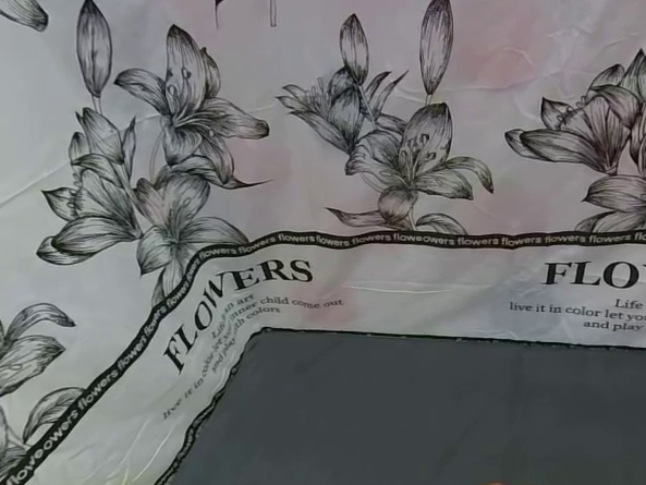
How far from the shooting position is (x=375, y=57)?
1.872ft

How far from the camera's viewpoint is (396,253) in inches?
27.84

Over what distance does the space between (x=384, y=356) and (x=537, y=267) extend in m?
0.27

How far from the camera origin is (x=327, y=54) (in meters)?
0.59

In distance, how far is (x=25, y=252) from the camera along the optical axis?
46.1 cm

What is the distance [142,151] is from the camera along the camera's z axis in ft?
2.04

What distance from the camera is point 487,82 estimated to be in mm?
554

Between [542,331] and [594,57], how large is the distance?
15.78 inches

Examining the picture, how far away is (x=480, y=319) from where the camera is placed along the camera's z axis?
2.401 ft

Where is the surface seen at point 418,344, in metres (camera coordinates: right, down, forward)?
(0.145, 0.173, 0.783)

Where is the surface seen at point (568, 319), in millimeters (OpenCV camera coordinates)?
(339, 117, 682)

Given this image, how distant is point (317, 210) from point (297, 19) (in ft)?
0.79

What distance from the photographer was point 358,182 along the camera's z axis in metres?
0.65

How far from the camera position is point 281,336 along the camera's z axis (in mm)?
868

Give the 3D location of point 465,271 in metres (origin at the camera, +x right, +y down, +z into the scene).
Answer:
(0.191, 0.043, 0.694)
